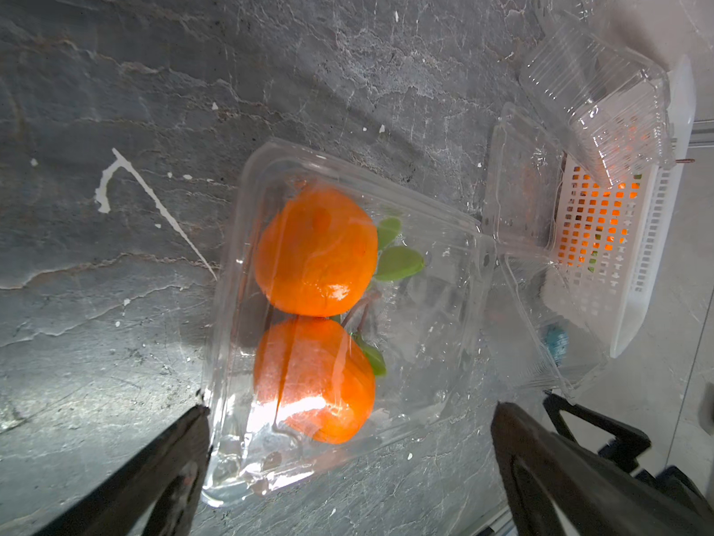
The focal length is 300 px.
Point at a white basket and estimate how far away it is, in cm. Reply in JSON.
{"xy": [612, 224], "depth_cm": 38.2}
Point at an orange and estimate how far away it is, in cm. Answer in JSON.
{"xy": [315, 382], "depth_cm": 13.5}
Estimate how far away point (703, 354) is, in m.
0.526
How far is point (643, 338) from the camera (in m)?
0.584
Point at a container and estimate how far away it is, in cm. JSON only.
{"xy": [416, 315], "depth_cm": 27.8}
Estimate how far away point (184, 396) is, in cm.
16.0
